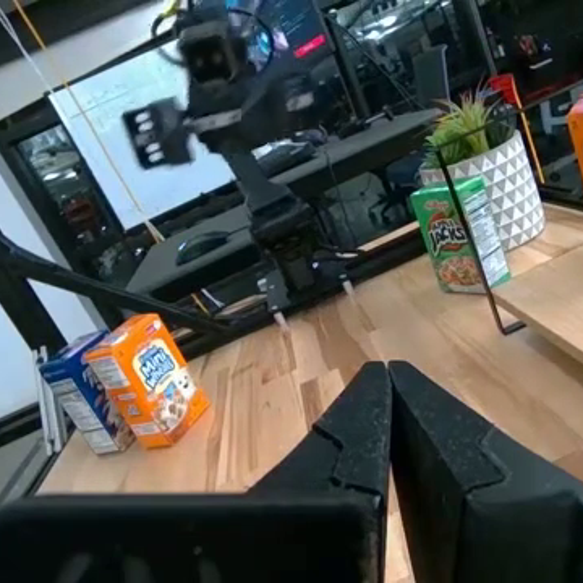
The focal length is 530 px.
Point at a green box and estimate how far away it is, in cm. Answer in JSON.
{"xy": [452, 253], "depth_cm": 58.7}
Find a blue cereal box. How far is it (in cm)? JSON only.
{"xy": [67, 373], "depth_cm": 54.7}
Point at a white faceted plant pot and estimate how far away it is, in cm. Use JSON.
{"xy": [502, 164], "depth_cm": 62.0}
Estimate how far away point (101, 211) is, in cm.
282.0
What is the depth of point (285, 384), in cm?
57.9
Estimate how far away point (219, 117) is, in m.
0.49
